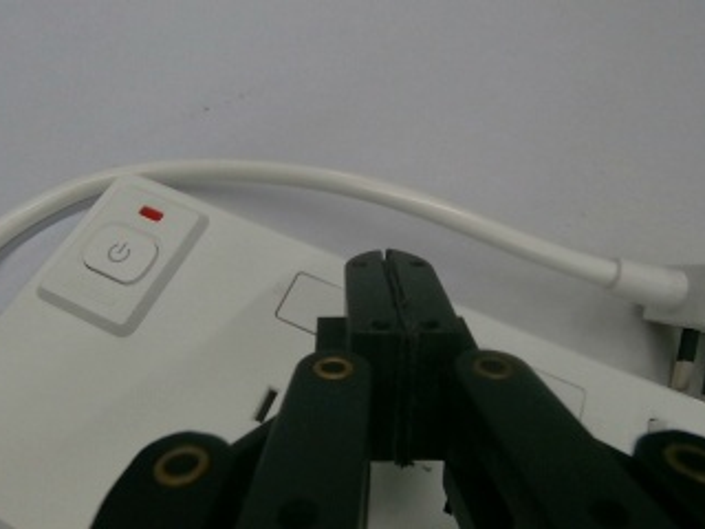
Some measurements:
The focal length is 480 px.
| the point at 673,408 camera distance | 11.1 cm. |
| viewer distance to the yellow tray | Yellow tray not visible. |
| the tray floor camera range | No tray floor visible. |
